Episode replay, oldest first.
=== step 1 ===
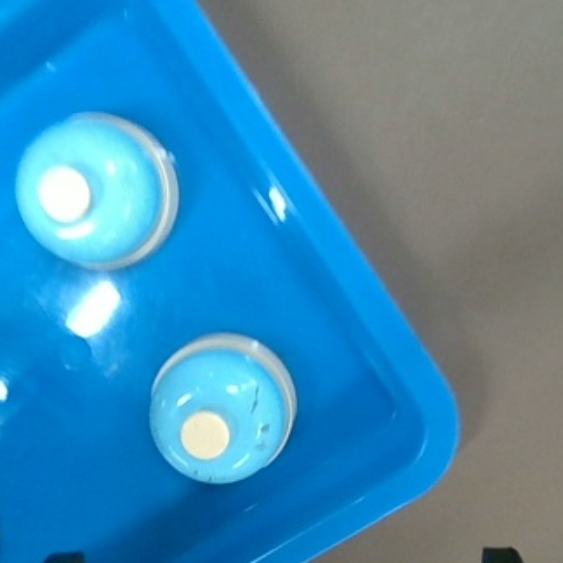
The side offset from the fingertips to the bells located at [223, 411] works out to 3 cm left.
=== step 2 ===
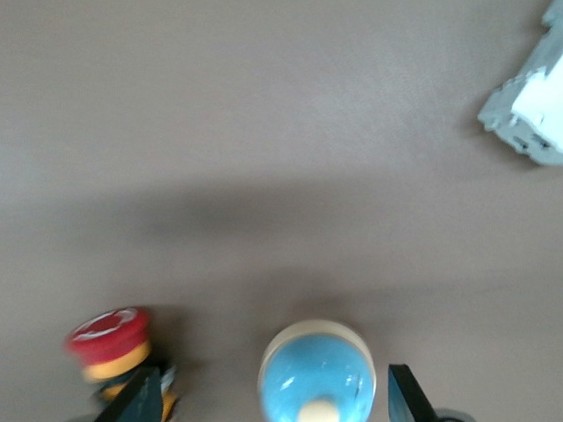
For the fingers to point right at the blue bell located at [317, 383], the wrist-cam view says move down.
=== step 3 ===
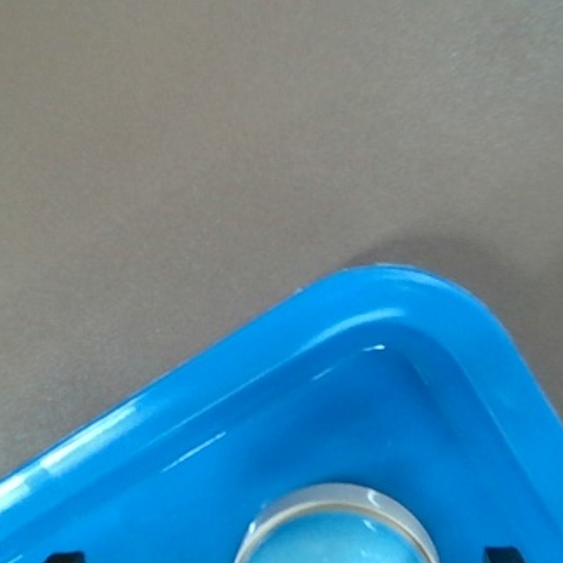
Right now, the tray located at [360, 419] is 5 cm from the gripper tips.
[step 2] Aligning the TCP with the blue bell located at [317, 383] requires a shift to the right.
